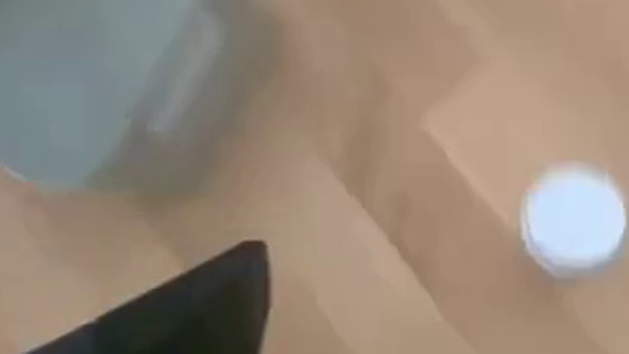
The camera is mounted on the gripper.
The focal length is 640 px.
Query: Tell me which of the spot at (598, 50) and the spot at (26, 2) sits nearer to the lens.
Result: the spot at (598, 50)
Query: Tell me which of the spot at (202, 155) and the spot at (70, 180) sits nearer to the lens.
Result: the spot at (70, 180)
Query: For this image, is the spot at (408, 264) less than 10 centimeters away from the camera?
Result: no
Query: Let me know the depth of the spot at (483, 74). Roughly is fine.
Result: 30 centimeters
